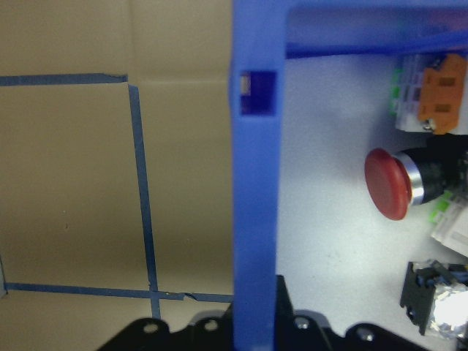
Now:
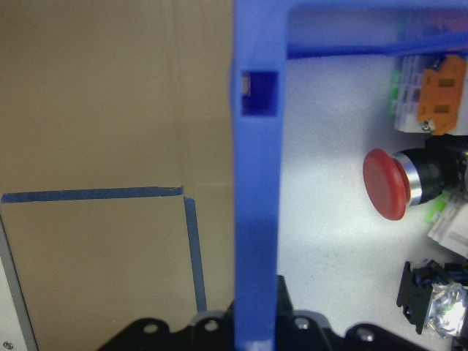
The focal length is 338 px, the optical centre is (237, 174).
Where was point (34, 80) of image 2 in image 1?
out of view
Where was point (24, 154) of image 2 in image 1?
out of view
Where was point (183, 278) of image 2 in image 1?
[127, 169]
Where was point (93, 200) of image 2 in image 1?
[46, 86]
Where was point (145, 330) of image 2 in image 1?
on the gripper
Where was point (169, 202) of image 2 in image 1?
[114, 89]
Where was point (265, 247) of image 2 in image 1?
moved
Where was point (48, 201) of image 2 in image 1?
[7, 86]
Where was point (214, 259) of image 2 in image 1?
[155, 150]
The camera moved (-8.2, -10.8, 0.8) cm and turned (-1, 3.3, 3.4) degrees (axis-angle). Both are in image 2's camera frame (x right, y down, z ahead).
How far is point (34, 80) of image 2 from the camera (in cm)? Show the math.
Match in image 1: out of view, so can't triangulate
Depth ≈ 29.6 cm
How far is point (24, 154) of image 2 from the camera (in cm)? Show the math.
Match in image 1: out of view, so can't triangulate
Depth ≈ 31.4 cm
